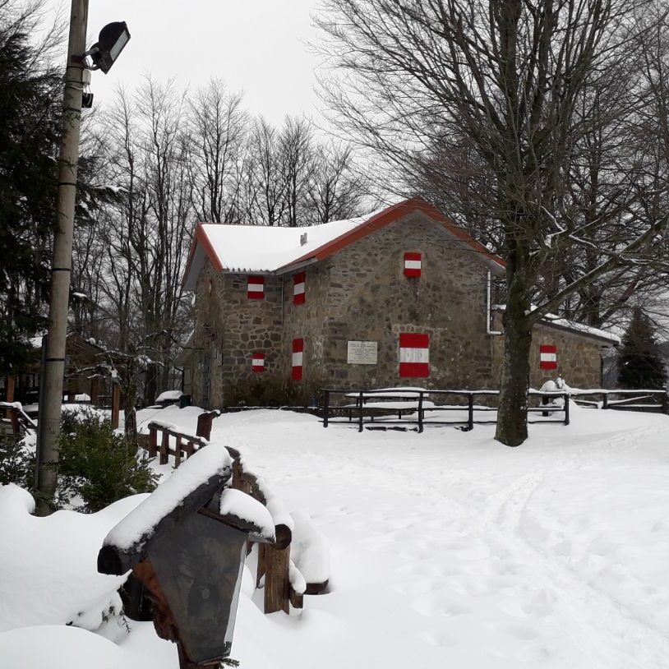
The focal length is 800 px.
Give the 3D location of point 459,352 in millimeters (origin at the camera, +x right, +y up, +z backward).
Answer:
(3357, -467, -21619)

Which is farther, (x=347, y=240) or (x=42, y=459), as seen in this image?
(x=347, y=240)

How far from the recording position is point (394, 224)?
69.9 feet

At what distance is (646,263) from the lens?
1370 cm

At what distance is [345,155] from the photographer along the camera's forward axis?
3805cm

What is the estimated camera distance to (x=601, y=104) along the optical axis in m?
13.8

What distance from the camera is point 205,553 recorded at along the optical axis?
2749mm

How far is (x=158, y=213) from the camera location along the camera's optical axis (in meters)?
35.1

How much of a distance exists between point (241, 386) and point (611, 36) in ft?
45.4

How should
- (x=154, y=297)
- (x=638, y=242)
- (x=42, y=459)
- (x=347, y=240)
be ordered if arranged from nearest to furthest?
(x=42, y=459) → (x=638, y=242) → (x=347, y=240) → (x=154, y=297)

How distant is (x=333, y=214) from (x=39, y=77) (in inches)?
1281

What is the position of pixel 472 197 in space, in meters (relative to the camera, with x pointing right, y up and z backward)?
(2.52, 2.50, -14.48)

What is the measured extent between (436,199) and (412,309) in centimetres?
661

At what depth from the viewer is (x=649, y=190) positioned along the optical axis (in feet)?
46.4

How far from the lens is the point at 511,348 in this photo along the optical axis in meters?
15.6

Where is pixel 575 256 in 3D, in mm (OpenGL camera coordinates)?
(5664, 1844, -18597)

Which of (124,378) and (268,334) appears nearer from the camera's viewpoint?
(124,378)

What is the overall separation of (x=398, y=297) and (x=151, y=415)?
816 cm

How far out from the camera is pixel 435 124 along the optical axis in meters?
14.8

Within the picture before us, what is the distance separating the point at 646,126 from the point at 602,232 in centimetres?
230

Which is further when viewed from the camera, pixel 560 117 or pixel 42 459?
pixel 560 117

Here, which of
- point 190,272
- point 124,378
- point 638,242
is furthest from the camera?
point 190,272

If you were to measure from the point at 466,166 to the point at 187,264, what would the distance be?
16.5 meters
